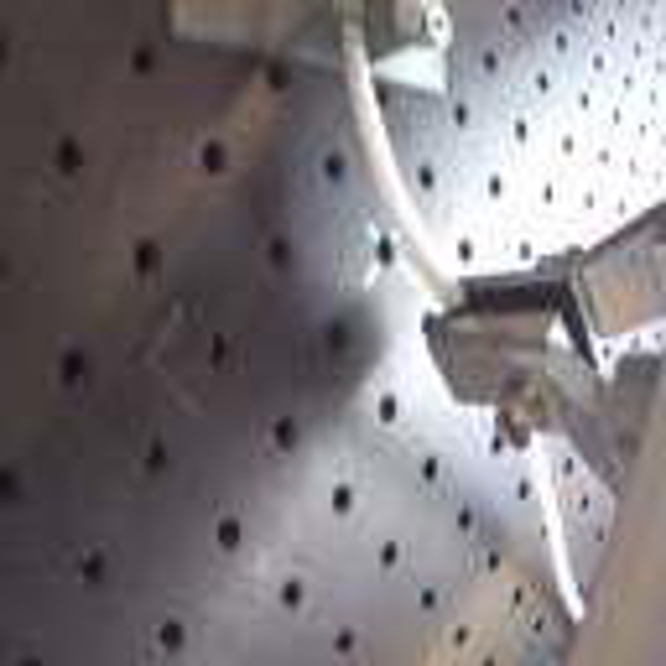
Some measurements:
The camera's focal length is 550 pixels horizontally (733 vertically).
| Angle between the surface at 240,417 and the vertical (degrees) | 90 |
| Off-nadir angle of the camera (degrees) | 35 |
